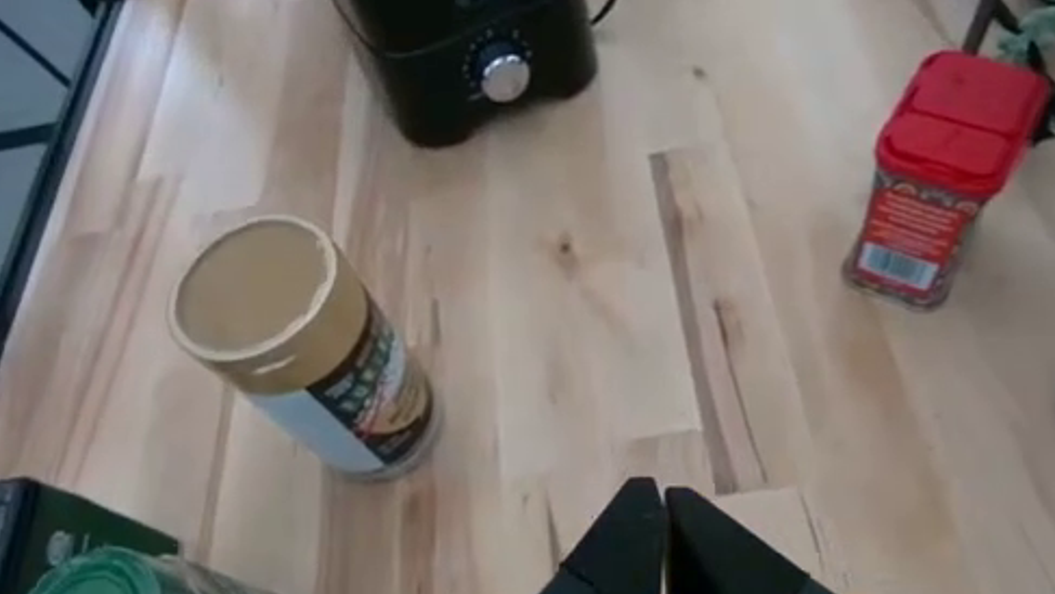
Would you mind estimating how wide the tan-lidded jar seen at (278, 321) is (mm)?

About 55 mm, judging by the image.

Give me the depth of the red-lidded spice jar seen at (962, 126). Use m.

Somewhere near 0.256 m.

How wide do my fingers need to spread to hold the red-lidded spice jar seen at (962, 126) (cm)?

4.3 cm wide.

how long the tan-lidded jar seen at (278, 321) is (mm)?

It's about 114 mm long.

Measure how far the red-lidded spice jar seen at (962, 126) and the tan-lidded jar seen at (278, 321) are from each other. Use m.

About 0.251 m, straight-line.

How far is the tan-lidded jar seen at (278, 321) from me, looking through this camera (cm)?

Approximately 22.8 cm.

